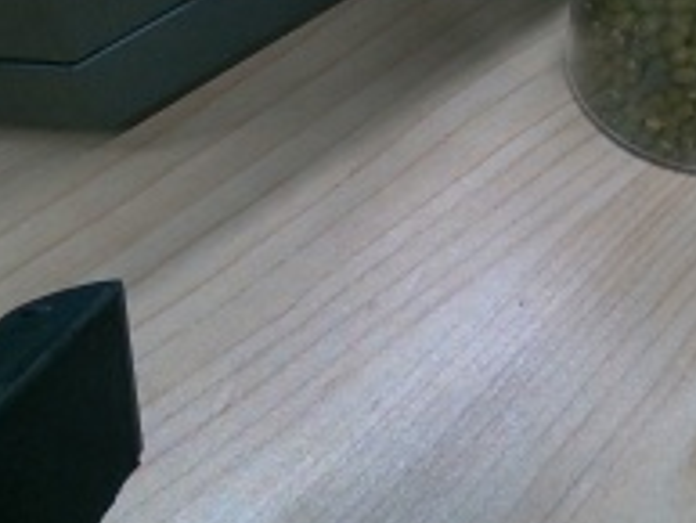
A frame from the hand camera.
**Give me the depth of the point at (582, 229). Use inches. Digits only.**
6.3

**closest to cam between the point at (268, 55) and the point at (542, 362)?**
point at (542, 362)

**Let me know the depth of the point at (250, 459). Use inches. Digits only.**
5.6

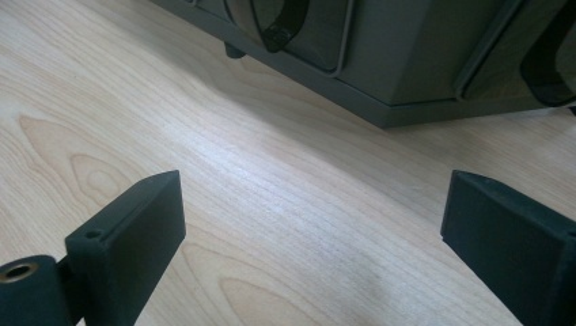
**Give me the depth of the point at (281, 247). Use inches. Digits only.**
5.7

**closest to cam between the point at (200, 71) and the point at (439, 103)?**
point at (439, 103)

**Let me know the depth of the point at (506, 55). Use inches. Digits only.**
4.6

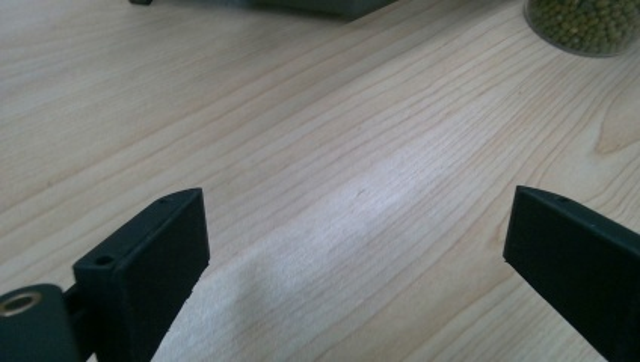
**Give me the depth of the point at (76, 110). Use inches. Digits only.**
6.1

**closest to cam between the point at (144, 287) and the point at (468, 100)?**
point at (144, 287)

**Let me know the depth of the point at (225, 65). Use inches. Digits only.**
6.6

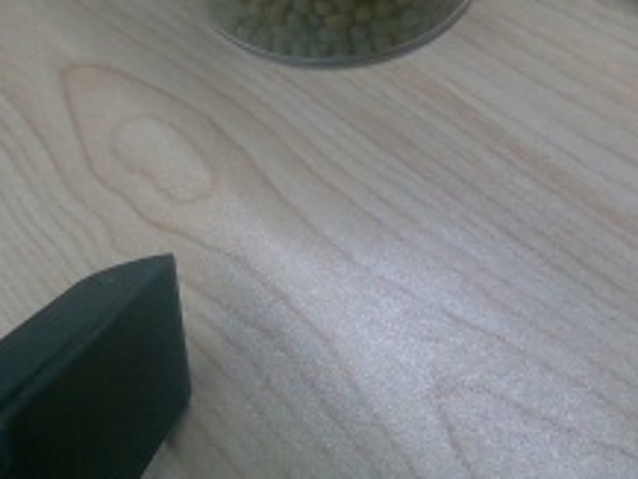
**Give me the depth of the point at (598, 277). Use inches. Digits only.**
3.7

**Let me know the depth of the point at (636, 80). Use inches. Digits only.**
4.3

